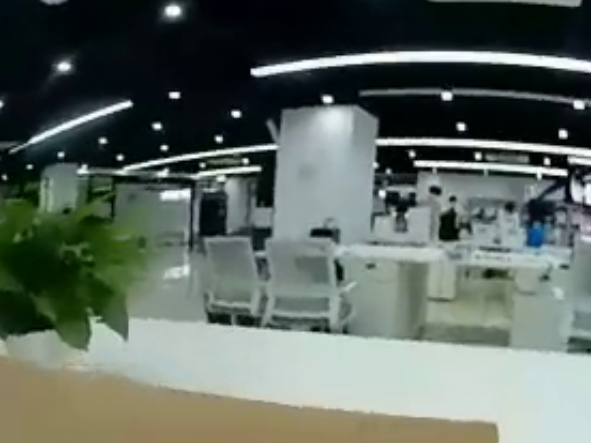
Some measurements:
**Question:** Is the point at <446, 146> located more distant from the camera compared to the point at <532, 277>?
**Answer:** Yes.

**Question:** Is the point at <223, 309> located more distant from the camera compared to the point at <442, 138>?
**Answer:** No.

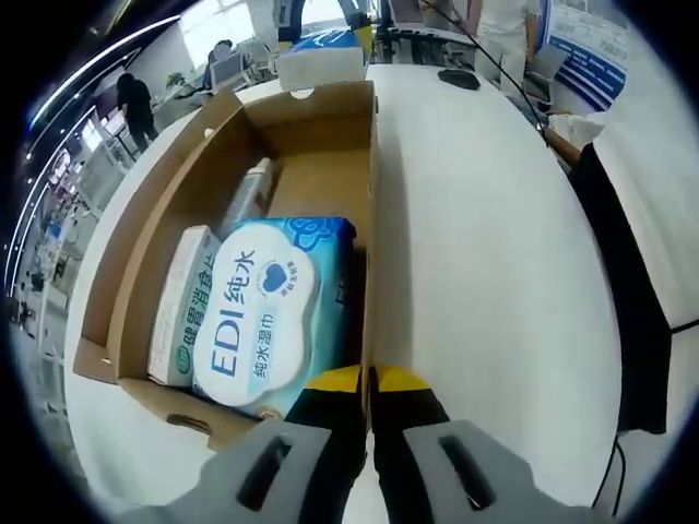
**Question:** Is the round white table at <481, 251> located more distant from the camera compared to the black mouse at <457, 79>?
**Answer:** No.

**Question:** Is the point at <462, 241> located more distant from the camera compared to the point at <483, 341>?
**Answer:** Yes.

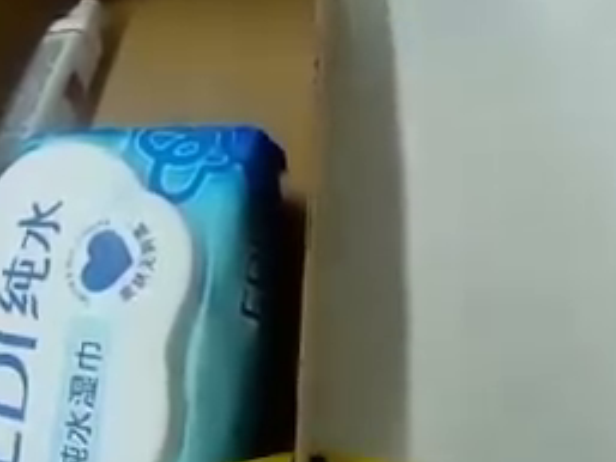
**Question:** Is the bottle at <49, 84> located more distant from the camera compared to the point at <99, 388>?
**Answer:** Yes.

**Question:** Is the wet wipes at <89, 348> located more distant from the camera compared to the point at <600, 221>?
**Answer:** No.

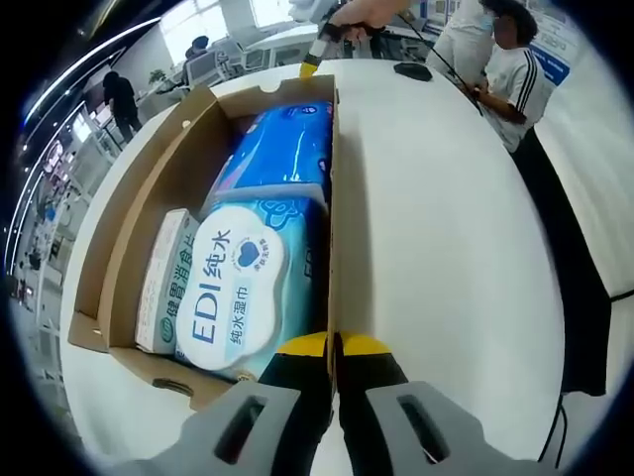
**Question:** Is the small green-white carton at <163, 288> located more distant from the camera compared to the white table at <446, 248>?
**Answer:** No.

